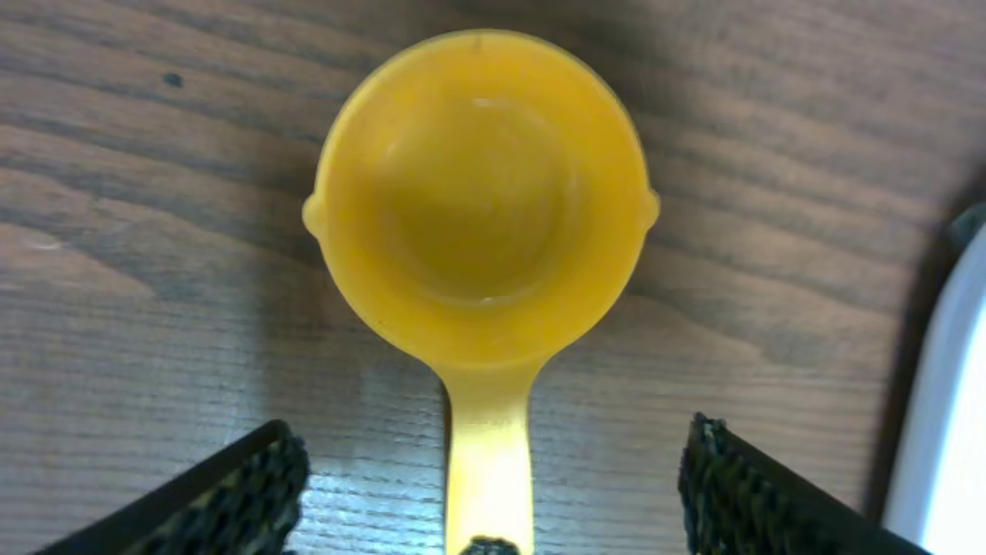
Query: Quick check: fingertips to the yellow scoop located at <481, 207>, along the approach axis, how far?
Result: About 1.8 in.
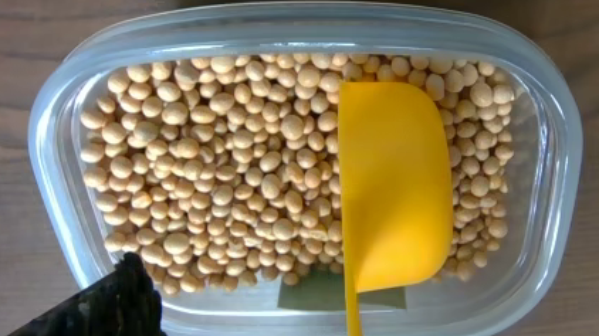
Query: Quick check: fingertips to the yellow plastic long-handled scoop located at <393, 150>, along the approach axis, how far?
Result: About 1.8 in.
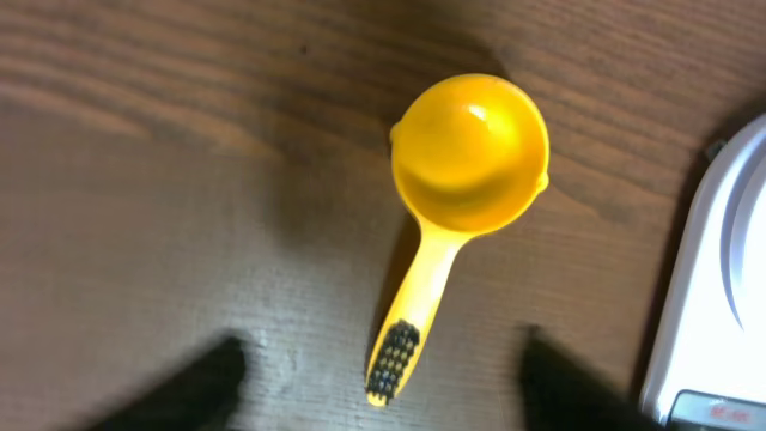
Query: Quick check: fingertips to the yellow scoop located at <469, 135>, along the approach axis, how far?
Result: About 4.3 in.
